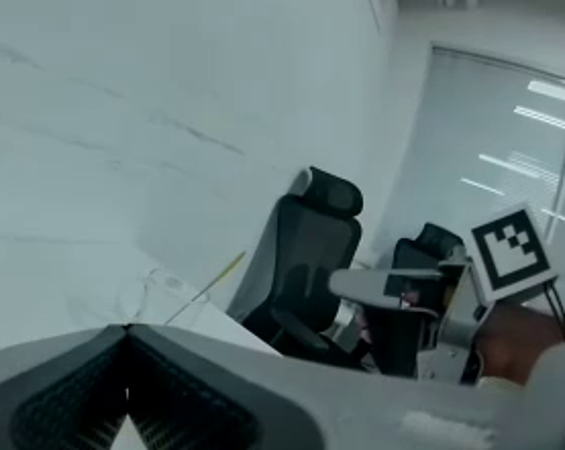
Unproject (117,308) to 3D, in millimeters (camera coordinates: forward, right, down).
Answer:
(412, -232, 134)

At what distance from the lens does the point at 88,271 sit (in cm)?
45.2

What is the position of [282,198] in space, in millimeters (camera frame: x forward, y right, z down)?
(1349, 2, -110)

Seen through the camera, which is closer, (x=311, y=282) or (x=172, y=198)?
(x=172, y=198)

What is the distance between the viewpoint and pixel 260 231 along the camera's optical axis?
4.271 ft

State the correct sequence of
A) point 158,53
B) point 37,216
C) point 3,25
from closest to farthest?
point 3,25 < point 37,216 < point 158,53

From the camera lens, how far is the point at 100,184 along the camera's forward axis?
1.728ft

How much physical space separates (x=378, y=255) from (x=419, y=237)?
359mm

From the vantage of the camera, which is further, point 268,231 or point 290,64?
point 268,231

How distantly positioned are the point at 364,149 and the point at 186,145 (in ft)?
6.26

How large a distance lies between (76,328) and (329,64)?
54.42 inches

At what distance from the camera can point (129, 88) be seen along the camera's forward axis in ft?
1.63

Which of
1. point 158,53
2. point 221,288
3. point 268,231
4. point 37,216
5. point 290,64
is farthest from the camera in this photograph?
point 268,231

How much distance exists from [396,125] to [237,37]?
1964mm

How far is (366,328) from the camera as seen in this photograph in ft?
1.06

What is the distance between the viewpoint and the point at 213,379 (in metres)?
0.08

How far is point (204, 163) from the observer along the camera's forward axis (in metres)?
0.80

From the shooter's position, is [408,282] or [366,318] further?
[366,318]

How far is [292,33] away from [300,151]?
19.88 inches

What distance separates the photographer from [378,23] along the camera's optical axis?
1859 millimetres

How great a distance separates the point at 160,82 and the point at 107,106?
0.461ft

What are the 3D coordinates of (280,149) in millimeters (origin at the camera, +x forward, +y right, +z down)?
(1169, 1, -276)

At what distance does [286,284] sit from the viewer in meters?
1.38
